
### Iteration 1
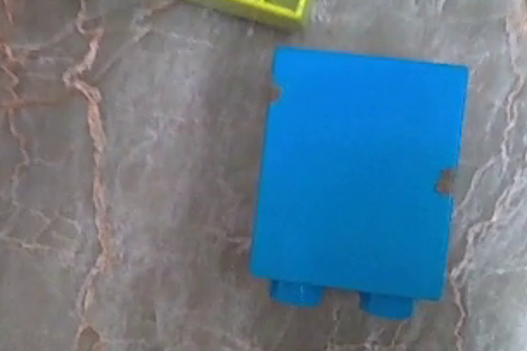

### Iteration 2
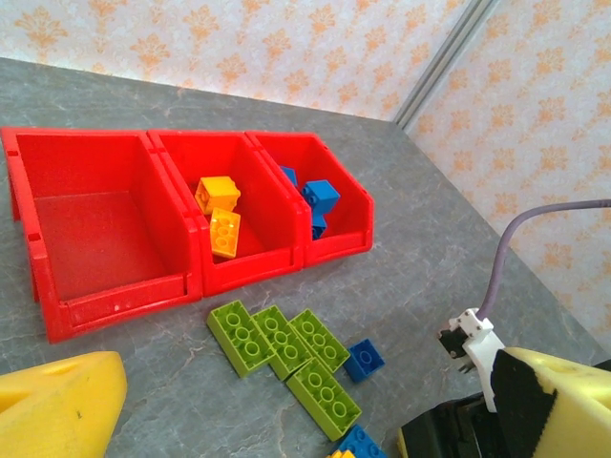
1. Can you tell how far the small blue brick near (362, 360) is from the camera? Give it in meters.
0.385
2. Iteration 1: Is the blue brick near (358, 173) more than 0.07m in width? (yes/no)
no
